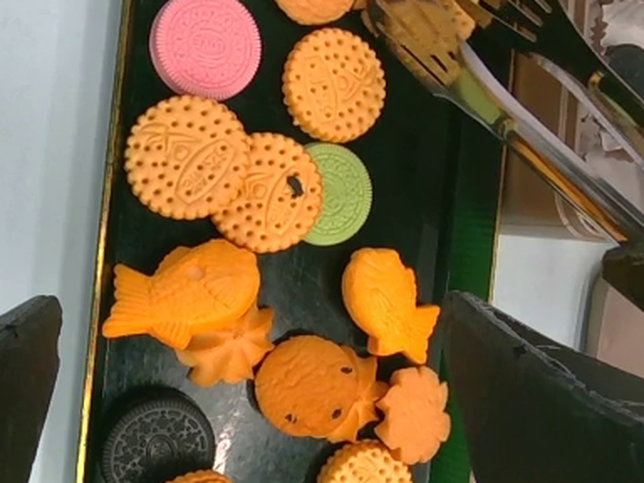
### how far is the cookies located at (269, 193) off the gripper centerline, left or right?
right: 0.007 m

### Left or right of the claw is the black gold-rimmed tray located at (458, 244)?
right

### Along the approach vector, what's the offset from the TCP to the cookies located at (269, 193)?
0.097 m

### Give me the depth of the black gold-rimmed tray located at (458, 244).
0.317 m

